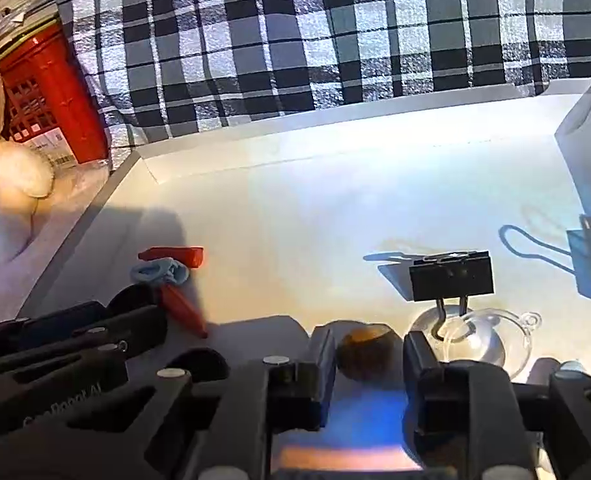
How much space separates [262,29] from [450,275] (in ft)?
0.601

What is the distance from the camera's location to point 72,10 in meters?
0.306

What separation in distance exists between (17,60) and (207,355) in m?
0.329

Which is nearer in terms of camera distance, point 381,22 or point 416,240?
point 416,240

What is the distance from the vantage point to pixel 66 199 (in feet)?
1.311

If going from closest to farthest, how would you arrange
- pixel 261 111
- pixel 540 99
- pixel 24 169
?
pixel 540 99 → pixel 261 111 → pixel 24 169

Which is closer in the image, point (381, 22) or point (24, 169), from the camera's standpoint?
point (381, 22)

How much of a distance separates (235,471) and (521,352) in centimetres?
13.6

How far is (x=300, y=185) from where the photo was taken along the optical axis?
28.1 cm

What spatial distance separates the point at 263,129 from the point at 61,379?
0.660ft

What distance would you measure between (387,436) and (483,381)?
0.086m

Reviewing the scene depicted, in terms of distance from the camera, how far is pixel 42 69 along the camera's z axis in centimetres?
36.8

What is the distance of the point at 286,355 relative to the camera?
201 mm

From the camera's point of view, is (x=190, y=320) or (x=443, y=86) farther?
(x=443, y=86)

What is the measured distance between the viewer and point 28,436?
0.063 metres

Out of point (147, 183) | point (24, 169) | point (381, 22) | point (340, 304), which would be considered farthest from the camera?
point (24, 169)

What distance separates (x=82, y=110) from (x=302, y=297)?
30.9 centimetres

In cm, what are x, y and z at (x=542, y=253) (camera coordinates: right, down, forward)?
(10.7, 0.6, 19.2)

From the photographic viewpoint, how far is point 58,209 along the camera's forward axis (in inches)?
15.38

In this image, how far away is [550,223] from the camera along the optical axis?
7.95 inches

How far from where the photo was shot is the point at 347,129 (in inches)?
10.87

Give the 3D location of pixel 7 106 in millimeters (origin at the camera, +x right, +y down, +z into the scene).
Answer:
(-290, -126, 407)

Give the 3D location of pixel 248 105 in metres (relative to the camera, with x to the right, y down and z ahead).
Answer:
(-0.031, -0.084, 0.298)
